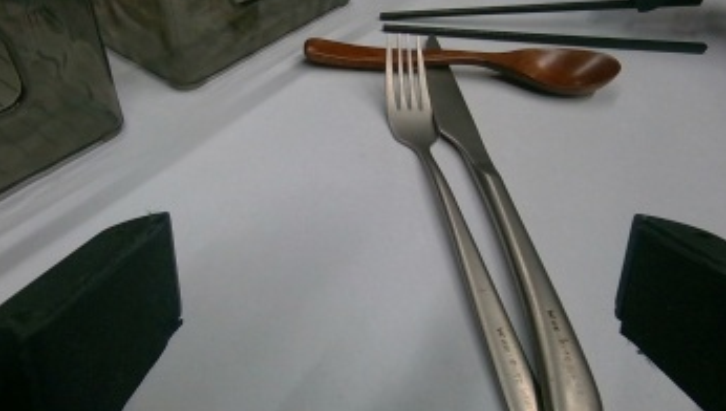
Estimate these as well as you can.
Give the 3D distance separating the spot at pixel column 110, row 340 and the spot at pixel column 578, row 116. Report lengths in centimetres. 25.7
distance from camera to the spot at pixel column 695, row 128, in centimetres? 26.3
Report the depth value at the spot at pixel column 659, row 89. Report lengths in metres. 0.287
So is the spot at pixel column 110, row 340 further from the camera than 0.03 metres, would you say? Yes.
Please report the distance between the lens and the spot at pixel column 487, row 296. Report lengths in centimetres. 16.7
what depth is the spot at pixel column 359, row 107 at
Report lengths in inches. 9.2
